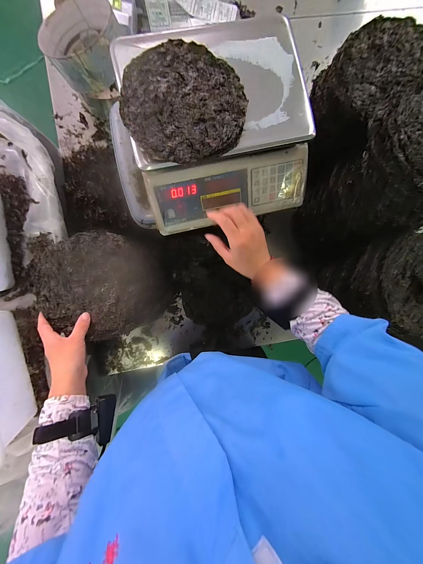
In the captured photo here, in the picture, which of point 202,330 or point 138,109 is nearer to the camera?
point 138,109

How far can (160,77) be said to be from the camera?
0.35m

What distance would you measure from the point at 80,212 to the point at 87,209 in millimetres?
20

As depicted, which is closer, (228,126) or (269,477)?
(269,477)

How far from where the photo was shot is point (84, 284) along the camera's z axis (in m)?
0.42

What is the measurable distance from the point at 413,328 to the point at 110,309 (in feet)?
1.94

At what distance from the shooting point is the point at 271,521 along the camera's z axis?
167 mm

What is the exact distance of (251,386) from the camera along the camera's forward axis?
0.28 metres

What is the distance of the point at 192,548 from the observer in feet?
0.57

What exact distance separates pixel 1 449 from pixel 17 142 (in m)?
0.59

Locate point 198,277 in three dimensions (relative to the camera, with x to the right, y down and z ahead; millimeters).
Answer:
(-37, -14, 637)

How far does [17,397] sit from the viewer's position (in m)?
0.42

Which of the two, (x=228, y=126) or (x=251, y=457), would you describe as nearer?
(x=251, y=457)

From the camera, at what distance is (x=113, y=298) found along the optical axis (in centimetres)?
42.4

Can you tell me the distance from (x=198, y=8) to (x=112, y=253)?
848 mm

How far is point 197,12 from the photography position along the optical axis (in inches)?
26.22

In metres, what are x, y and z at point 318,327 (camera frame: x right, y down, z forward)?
(0.162, 0.069, 0.334)

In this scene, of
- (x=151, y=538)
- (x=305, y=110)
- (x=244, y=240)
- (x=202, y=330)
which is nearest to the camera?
(x=151, y=538)

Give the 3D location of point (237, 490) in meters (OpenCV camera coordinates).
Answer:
(0.022, 0.175, 0.189)

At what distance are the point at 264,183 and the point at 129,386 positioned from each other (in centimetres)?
93.6

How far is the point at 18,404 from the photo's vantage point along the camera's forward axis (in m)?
0.42

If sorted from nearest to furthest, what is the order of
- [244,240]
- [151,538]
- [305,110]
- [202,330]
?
[151,538] → [244,240] → [305,110] → [202,330]

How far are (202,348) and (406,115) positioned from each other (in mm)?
667
